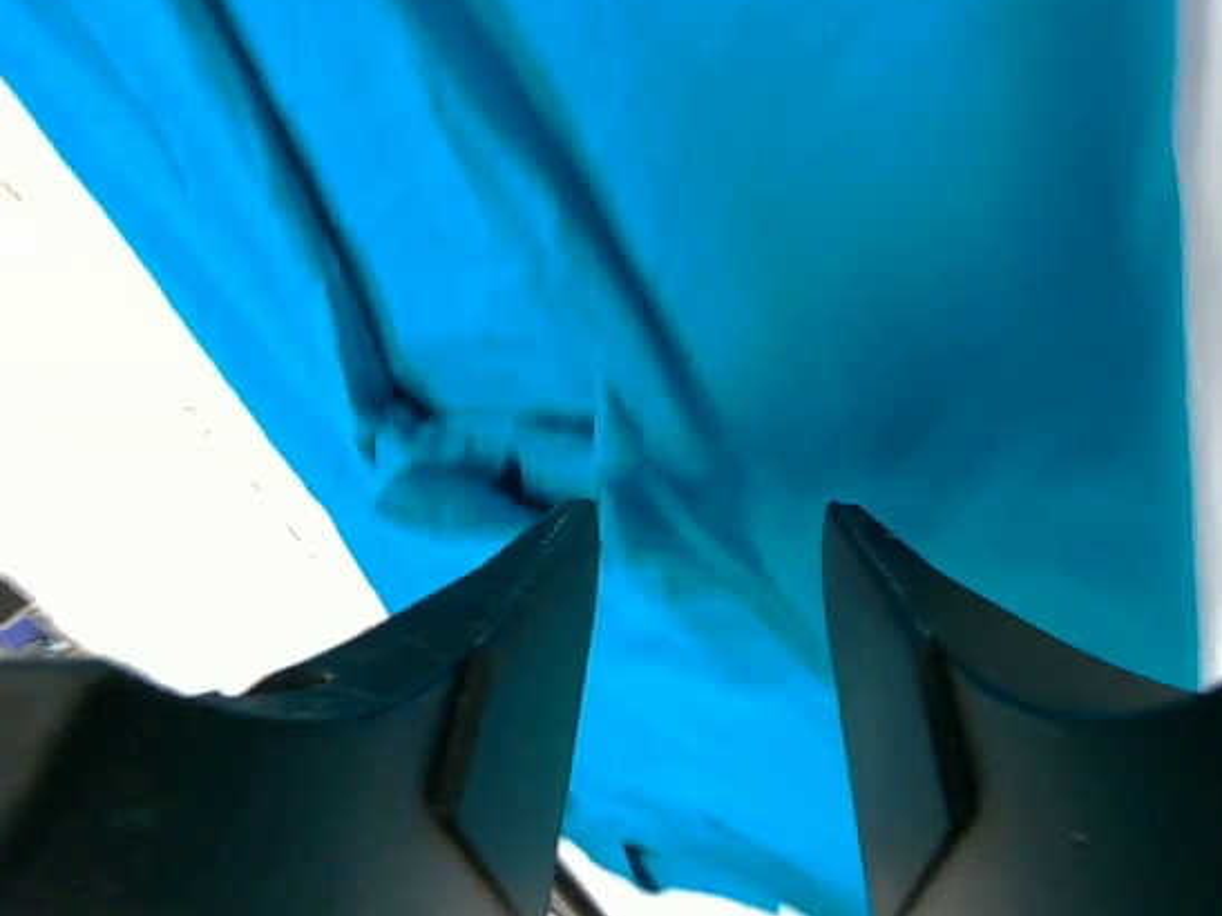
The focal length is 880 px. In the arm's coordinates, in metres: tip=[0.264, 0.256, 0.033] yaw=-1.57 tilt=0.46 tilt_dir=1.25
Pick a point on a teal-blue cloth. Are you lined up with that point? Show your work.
Teal-blue cloth: pixel (722, 197)
Where the gripper would land: (761, 432)
Gap right in the image ≈ -0.007 m
Gap up in the image ≈ 0.047 m
Image right, in the arm's axes = (cos(yaw), sin(yaw)) = (cos(-1.57), sin(-1.57)) = (0.001, -1.000)
Image up, in the arm's axes = (-sin(yaw), cos(yaw)) = (1.000, 0.001)
Move = gap right × image right + gap up × image up = -0.007 × (0.001, -1.000) + 0.047 × (1.000, 0.001) = (0.047, 0.007) m
Goal = tip + move = (0.264, 0.256) + (0.047, 0.007) = (0.311, 0.263) m
Length of the move = √(0.047² + 0.007²) = 0.048 m
Lined up (within 0.02 m)? 0.048 ≥ 0.02, so no
